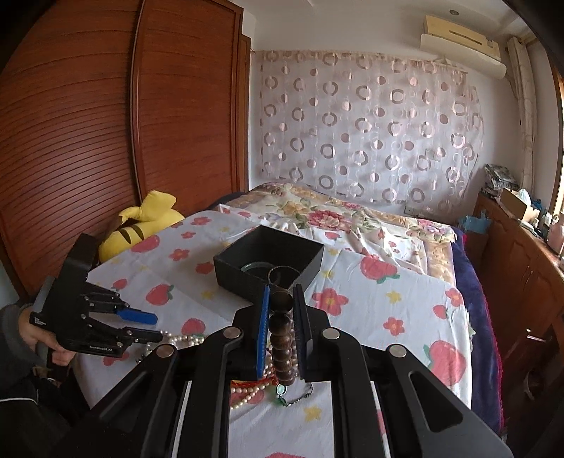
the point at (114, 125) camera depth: 23.9 in
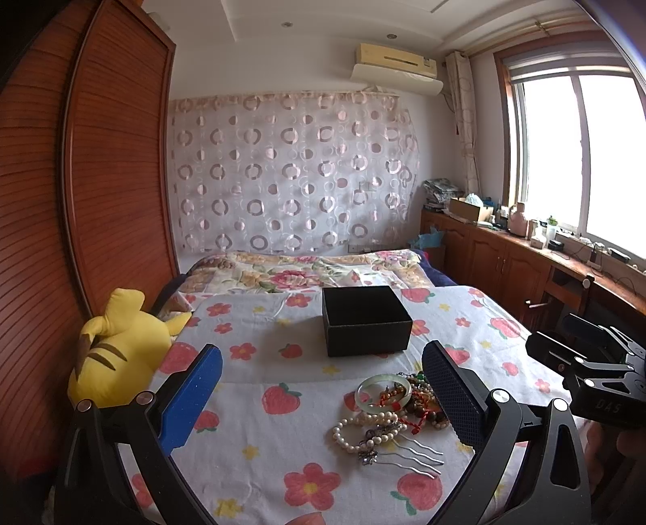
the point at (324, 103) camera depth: 70.6 in
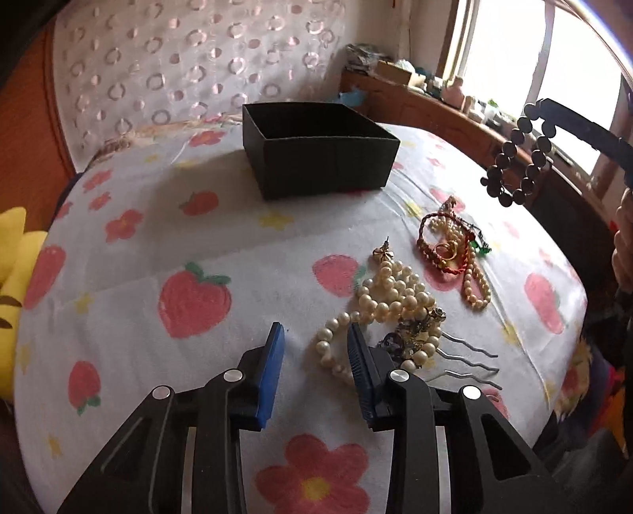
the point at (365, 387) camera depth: 2.9 in
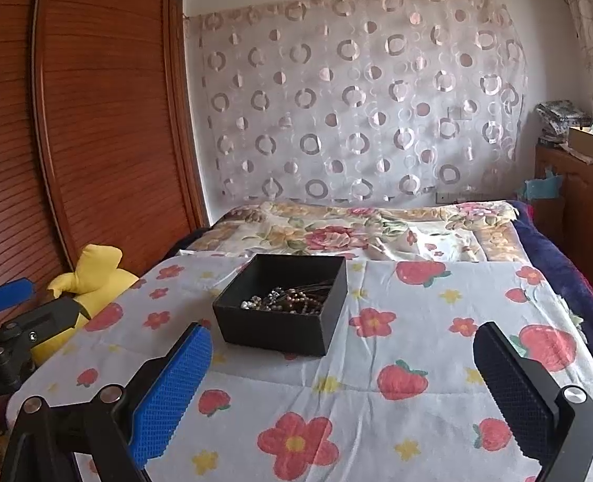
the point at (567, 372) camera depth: 8.5 in
